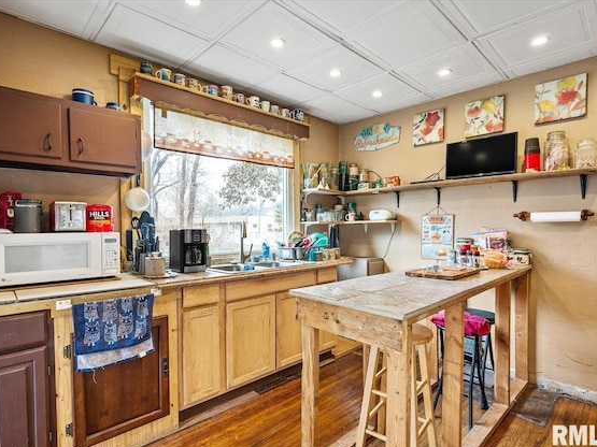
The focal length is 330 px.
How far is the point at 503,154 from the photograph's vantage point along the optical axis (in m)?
2.80

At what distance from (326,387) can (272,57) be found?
8.60 ft

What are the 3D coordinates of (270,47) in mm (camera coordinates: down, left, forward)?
(-1242, 198, 2341)

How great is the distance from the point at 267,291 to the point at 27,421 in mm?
1554

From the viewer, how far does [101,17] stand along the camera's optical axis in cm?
200

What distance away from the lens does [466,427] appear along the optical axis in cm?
219

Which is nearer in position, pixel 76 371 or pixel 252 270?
pixel 76 371

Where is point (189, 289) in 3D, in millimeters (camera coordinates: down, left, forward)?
(437, 719, 2175)

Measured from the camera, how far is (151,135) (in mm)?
2532

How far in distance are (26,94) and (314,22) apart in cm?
172

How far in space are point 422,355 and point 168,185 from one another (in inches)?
88.5

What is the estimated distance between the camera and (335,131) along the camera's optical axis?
163 inches

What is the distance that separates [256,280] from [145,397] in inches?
40.4

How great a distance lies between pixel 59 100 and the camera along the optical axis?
194cm

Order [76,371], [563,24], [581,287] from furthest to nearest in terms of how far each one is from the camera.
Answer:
[581,287]
[563,24]
[76,371]

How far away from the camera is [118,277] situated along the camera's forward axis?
2084 millimetres

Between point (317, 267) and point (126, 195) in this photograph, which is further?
point (317, 267)

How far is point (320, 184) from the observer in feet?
12.1

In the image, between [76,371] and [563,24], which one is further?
[563,24]

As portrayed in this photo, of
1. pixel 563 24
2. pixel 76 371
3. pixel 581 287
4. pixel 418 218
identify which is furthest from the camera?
pixel 418 218

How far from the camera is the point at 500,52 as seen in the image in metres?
2.41

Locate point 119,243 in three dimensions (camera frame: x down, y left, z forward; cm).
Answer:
(14, 121, 223)

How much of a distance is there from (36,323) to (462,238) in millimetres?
3199
